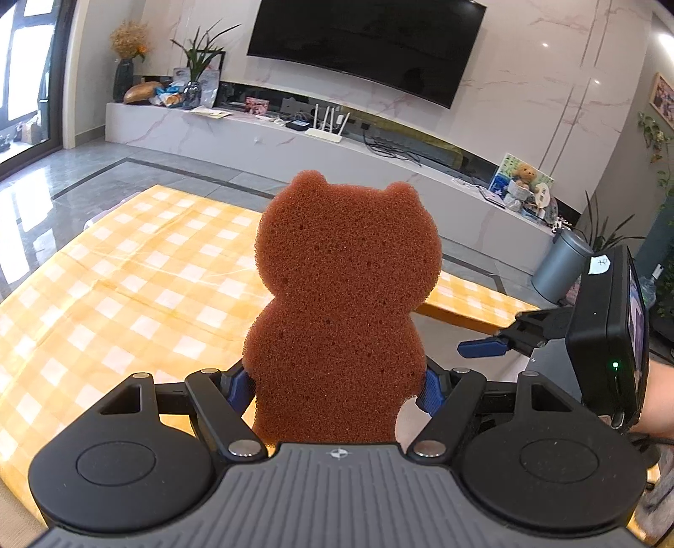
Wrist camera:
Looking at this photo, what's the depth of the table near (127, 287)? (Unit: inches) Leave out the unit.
14.0
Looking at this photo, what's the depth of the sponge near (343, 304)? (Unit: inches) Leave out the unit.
4.1
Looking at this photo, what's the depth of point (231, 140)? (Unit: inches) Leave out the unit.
63.8
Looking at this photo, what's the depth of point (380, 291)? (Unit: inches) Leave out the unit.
4.0
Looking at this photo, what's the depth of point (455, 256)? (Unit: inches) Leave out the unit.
63.1
